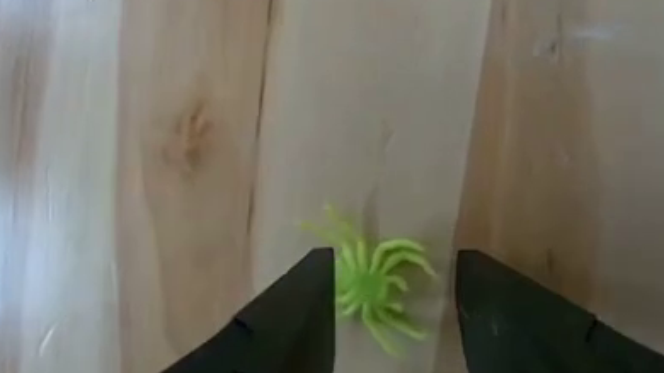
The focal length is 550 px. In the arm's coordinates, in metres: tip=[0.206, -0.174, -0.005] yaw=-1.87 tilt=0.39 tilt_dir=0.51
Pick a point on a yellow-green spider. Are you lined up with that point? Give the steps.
Yellow-green spider: at (382, 288)
Where the gripper would land: (402, 267)
Offset right in the picture ≈ -0.005 m
Offset up in the picture ≈ -0.006 m
Picture right, in the arm's axes = (cos(yaw), sin(yaw)) = (cos(-1.87), sin(-1.87)) = (-0.295, -0.956)
Picture up, in the arm's axes = (-sin(yaw), cos(yaw)) = (0.956, -0.295)
Move = offset right × picture right + offset up × picture up = -0.005 × (-0.295, -0.956) + (-0.006) × (0.956, -0.295) = (-0.004, 0.007) m
Target = tip + move = (0.206, -0.174) + (-0.004, 0.007) = (0.202, -0.167) m
Distance to move = √((-0.004)² + 0.007²) = 0.008 m
Lined up (within 0.02 m)? 0.008 < 0.02, so yes
